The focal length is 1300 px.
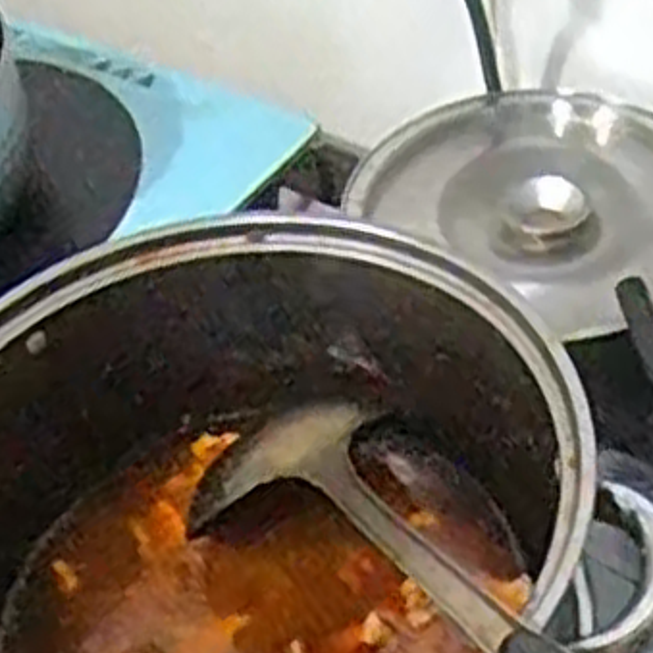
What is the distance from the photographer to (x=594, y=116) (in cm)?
60.2

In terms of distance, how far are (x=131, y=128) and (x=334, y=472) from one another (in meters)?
0.392

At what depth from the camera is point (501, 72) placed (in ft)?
2.259

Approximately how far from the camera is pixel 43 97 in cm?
73.0

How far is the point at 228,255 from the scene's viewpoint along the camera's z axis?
1.679 ft

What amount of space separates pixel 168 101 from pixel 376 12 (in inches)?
11.85

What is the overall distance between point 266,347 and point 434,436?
0.278ft

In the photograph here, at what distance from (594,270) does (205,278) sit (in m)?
0.196

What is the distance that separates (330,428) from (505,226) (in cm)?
18.0

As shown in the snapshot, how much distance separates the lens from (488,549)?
0.486 metres

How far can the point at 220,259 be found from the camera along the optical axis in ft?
1.677

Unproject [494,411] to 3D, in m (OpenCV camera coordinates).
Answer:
(0.063, 0.032, 0.490)

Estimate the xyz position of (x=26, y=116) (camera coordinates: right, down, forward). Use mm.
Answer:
(-167, -117, 736)

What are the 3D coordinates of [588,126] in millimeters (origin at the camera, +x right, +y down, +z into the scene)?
(123, -94, 603)

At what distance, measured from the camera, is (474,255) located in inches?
24.65

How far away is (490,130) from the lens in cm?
64.1

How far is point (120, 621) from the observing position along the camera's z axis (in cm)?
50.1
